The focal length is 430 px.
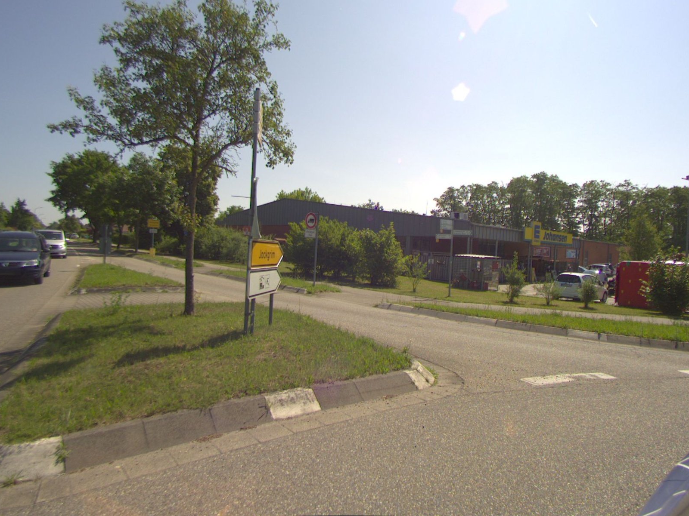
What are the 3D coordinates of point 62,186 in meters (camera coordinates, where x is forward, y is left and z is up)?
(66.60, 43.82, 10.73)

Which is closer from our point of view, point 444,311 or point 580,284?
point 444,311

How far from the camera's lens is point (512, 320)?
10.3 m

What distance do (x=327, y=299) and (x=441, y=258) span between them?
22782 mm

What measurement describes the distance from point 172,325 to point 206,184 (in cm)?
4172

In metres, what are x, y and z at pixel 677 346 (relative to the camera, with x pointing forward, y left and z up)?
(8.68, -6.80, -1.74)

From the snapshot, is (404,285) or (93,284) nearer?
(93,284)

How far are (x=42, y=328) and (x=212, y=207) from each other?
40.4 metres

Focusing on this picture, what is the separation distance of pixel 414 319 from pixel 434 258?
22.1 metres

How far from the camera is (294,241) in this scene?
26.4 meters

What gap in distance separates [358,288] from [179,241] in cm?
3139

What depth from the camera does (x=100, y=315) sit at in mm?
7243

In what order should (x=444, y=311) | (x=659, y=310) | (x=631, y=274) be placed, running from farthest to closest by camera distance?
(x=631, y=274), (x=659, y=310), (x=444, y=311)

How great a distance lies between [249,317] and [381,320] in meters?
3.39

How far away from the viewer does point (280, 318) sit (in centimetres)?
761

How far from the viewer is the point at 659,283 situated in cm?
1724

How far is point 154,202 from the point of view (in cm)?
3715

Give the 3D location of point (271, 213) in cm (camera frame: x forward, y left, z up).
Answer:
(5208, 884, 520)

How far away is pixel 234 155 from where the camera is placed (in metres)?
7.87

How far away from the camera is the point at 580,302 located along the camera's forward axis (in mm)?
19319

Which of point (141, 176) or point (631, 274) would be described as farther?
point (141, 176)

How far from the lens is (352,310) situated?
1102 centimetres

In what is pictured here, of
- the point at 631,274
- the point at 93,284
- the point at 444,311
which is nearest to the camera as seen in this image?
the point at 444,311
